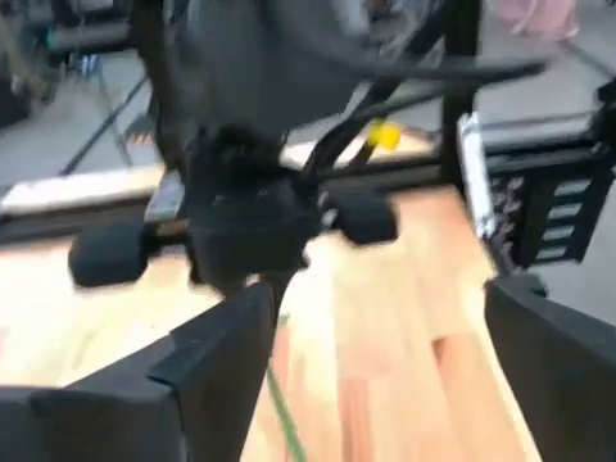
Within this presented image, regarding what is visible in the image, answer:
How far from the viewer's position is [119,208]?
66.0 cm

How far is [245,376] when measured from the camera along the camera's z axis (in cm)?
8.5

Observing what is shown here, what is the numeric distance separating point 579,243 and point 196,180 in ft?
2.104

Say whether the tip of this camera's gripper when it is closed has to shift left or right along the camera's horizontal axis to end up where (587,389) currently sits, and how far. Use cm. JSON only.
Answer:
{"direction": "right", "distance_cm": 2.8}

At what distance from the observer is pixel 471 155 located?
0.514 metres

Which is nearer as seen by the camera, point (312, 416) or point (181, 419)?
point (181, 419)

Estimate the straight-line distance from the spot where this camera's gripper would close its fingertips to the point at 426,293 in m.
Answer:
0.358

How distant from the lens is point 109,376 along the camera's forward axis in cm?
6.4

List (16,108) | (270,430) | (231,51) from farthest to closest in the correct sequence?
(16,108), (270,430), (231,51)

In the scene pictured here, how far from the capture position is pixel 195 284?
247 mm

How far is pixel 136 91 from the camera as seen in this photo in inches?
145.60

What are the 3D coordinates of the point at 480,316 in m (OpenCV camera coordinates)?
(0.175, 0.087, 0.408)

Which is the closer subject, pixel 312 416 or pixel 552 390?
pixel 552 390

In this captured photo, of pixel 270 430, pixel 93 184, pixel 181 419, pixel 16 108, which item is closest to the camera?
pixel 181 419

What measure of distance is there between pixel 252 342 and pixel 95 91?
454.3 cm

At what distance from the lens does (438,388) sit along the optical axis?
0.358m

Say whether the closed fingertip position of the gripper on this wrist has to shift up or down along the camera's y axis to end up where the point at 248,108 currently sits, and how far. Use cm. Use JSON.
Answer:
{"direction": "up", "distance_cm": 6.5}

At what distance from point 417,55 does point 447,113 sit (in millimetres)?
88

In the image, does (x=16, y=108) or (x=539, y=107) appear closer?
(x=539, y=107)

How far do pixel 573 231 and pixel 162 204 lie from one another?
24.70 inches

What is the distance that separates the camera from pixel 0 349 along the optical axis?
1.609 ft

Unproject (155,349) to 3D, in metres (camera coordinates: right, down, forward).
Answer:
(-0.025, 0.020, 0.072)

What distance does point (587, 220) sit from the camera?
0.602 meters

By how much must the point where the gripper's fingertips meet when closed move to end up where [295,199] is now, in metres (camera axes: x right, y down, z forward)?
(-0.025, -0.035, 0.087)

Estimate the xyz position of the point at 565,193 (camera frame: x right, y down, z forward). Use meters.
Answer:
(0.377, -0.056, 0.577)

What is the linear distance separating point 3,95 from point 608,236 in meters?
4.154

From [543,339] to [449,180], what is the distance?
534mm
